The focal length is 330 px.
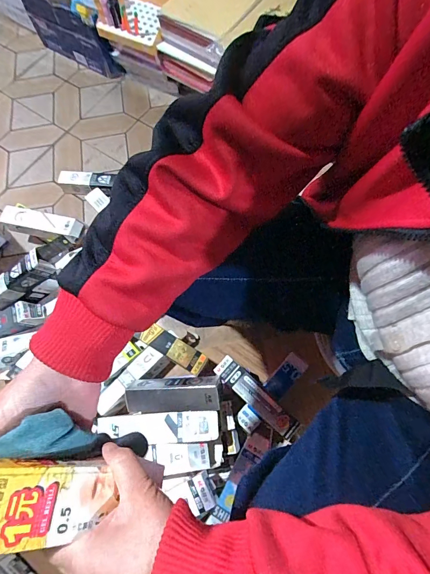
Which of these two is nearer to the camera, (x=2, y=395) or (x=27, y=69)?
(x=2, y=395)

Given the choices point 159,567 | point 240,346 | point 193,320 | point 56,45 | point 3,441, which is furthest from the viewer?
point 56,45

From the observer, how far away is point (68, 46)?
3.324 feet

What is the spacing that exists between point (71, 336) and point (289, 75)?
0.246 m

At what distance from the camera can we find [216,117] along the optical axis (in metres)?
0.225

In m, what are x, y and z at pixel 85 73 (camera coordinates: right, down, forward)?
(-0.406, -0.669, 1.033)

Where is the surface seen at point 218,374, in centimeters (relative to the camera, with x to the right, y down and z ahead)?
(0.7, 16.4, 61.7)

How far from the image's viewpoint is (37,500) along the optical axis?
0.228 meters

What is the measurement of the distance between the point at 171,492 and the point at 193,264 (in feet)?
1.481

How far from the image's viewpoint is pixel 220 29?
0.743 m

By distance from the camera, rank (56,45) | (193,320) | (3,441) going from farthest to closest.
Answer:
(56,45) > (193,320) > (3,441)

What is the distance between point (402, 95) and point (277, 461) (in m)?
0.374

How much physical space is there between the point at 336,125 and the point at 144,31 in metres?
0.830

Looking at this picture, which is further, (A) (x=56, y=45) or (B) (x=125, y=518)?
(A) (x=56, y=45)

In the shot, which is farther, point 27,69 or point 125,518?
point 27,69

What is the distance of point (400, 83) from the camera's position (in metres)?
0.183

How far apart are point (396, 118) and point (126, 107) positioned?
961 millimetres

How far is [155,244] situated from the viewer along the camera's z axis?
269mm

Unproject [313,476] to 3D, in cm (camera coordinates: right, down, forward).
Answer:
(10.2, 19.6, 34.1)

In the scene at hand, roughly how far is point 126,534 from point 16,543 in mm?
70

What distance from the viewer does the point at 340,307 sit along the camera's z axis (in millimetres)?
424

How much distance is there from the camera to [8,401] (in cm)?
25.9

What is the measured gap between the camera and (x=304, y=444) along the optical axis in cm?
39.0
